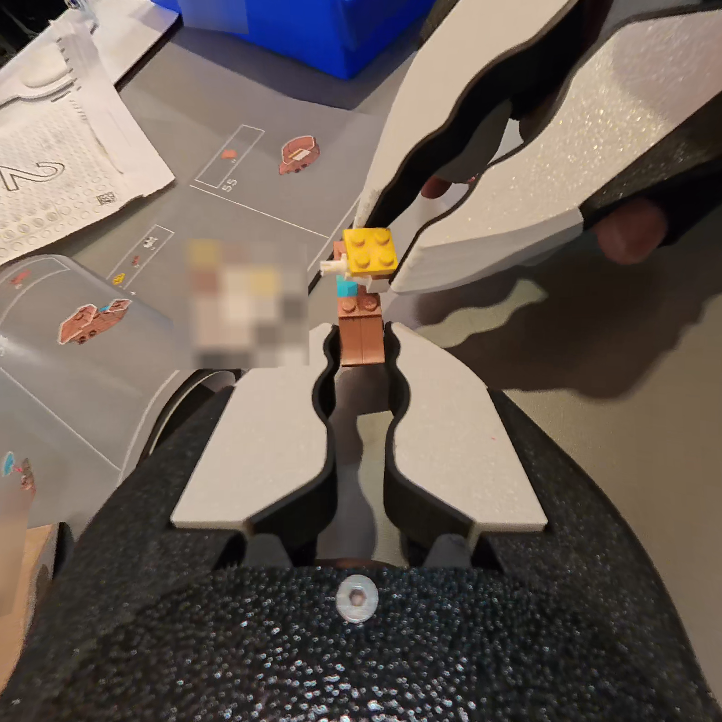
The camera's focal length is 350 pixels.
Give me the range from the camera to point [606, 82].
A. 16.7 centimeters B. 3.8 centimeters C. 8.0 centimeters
C
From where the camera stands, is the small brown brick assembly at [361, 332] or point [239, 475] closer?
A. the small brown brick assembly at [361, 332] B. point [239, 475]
B
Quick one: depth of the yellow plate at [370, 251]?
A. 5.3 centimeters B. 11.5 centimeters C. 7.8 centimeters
B
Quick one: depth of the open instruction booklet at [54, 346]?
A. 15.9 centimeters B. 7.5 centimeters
A
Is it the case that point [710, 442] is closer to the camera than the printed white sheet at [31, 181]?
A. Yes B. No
A
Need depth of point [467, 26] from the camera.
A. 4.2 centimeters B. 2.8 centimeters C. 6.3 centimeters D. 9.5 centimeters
D
